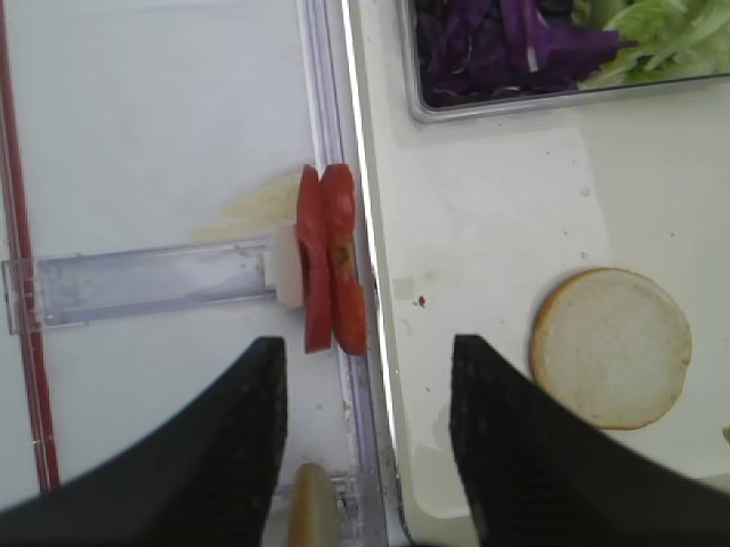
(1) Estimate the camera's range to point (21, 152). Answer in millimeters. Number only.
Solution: 297
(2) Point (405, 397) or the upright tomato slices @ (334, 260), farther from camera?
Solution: point (405, 397)
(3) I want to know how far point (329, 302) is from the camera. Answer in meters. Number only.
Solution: 0.252
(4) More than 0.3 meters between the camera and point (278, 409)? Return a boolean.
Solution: false
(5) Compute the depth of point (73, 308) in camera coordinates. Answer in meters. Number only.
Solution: 0.300
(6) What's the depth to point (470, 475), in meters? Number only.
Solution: 0.105
